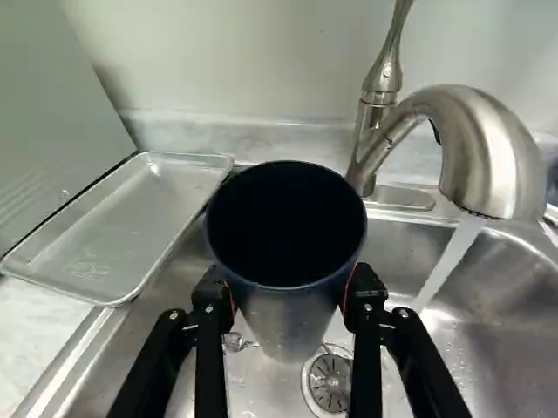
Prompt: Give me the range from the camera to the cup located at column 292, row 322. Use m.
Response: 0.107 m

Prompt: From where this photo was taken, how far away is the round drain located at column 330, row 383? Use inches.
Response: 13.9 in

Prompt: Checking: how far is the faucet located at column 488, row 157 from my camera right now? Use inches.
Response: 4.4 in

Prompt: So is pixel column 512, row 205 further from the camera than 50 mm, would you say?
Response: Yes

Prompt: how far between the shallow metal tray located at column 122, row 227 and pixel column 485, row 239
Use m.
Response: 0.582 m

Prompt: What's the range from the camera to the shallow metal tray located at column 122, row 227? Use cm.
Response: 34.6 cm

